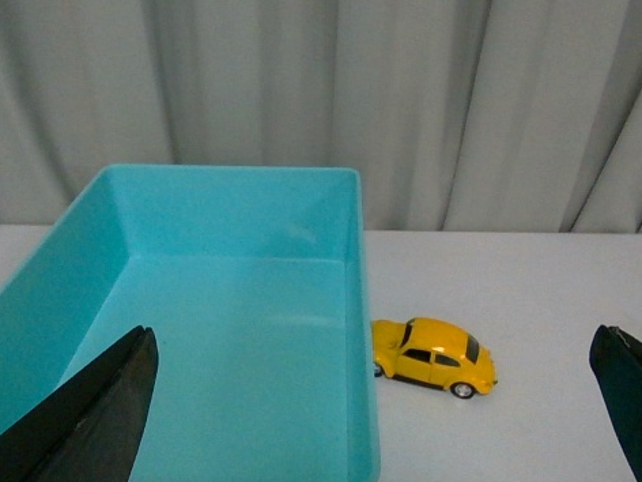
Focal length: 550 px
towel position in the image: no towel in this image
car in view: yes
